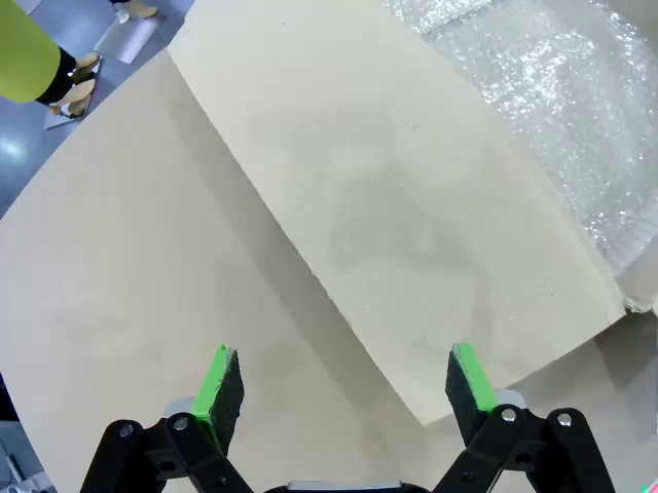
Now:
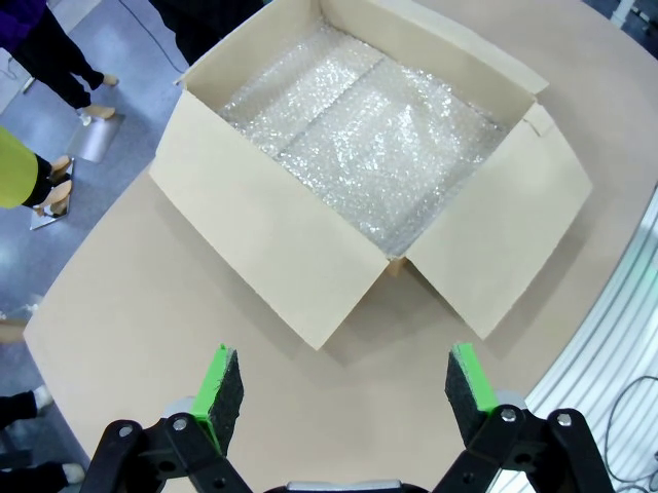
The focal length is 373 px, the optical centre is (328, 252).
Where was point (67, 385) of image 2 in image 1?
[14, 354]
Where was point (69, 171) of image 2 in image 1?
[95, 69]
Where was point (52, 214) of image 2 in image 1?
[70, 114]
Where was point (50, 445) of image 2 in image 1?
hidden
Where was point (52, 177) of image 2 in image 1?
[76, 74]
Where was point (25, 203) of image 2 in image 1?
[39, 99]
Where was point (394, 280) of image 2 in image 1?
hidden
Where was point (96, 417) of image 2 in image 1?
[45, 409]
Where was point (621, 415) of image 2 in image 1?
out of view
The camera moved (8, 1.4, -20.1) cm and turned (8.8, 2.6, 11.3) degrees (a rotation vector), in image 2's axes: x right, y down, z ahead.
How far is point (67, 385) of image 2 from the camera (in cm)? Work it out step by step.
In image 1: (14, 354)
Lens distortion: too large to triangulate
Estimated depth ≈ 45.5 cm
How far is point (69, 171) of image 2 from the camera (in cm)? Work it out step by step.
In image 1: (95, 69)
Lens distortion: too large to triangulate
Estimated depth ≈ 170.1 cm
